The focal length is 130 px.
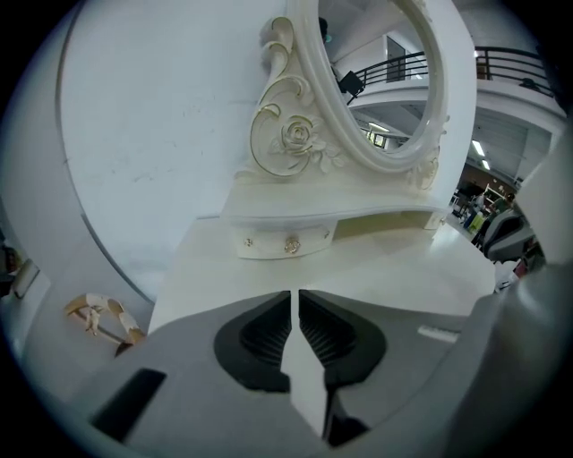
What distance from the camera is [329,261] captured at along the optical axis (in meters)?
0.25

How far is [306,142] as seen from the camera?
0.24 m

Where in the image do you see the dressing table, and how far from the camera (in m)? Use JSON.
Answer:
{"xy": [386, 269], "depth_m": 0.235}

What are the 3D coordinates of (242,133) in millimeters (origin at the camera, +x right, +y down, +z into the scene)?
(-99, -201, 242)

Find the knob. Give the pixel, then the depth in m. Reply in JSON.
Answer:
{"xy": [292, 245], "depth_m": 0.235}

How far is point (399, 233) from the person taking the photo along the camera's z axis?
342mm

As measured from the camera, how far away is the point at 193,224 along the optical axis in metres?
0.31

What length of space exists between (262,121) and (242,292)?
0.29m

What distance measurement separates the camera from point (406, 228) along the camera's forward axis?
1.210 feet

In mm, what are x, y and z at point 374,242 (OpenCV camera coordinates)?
(212, 35, 303)

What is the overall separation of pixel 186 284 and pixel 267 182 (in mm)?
237

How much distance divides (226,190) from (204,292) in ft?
0.76

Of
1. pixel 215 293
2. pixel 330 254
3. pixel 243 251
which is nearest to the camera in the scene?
pixel 215 293

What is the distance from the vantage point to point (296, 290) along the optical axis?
0.20m

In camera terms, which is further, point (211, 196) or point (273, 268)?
point (211, 196)

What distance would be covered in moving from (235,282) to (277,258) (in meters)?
0.08

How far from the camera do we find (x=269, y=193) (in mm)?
233

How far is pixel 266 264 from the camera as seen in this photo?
0.763 ft

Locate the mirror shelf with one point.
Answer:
(331, 207)
